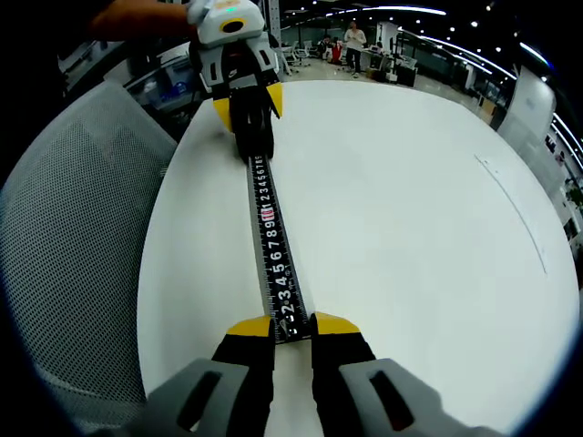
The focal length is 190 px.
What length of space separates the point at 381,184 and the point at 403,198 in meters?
0.030

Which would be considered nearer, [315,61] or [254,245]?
[254,245]

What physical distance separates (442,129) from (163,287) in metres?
0.567

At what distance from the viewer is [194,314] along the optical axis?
12.9cm

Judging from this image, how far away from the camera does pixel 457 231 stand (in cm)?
15.9

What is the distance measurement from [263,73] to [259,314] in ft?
0.860

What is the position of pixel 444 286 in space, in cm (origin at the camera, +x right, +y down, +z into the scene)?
(13.7, 5.6, 12.9)

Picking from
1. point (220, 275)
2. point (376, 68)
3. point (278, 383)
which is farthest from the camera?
point (376, 68)

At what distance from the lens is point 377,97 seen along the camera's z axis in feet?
1.278

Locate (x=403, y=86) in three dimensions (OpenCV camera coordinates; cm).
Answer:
(245.1, -312.6, 296.1)

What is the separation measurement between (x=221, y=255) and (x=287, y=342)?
93 millimetres

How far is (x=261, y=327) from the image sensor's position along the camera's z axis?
90 mm

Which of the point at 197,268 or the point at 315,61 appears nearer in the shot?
the point at 197,268

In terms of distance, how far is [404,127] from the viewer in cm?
29.1

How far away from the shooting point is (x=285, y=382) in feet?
0.326

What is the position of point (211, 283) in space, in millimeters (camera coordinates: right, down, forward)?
(-68, 48, 144)

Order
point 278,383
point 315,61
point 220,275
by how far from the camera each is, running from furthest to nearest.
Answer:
1. point 315,61
2. point 220,275
3. point 278,383

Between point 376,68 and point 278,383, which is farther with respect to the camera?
point 376,68

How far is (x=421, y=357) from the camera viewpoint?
9.8 centimetres

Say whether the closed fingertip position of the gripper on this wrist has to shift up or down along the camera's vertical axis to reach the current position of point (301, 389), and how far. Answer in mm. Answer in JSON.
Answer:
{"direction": "down", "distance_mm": 50}

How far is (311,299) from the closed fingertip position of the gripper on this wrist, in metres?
0.015

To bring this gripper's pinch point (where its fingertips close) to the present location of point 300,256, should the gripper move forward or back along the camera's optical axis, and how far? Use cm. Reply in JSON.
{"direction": "forward", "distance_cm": 3.0}

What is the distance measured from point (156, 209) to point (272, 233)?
163mm

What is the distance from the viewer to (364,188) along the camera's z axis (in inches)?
7.73

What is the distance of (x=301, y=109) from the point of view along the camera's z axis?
12.88 inches

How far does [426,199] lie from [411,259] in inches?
3.48

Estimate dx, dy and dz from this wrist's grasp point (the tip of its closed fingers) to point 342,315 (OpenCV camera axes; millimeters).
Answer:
(31, 4, 1)
